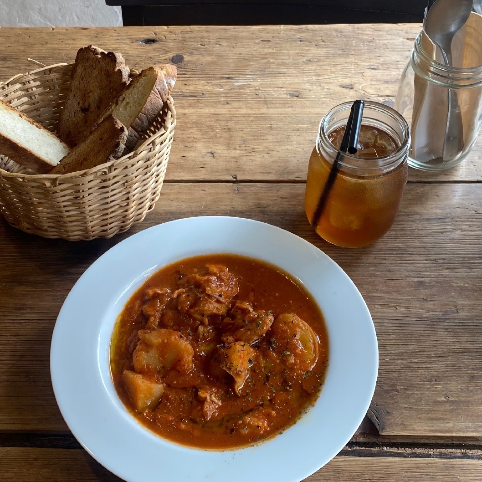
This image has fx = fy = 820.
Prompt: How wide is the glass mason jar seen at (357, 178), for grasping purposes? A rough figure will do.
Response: 8 cm

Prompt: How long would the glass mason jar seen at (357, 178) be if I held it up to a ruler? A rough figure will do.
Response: 12 cm

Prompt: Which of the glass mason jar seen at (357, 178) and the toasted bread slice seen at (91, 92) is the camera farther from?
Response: the toasted bread slice

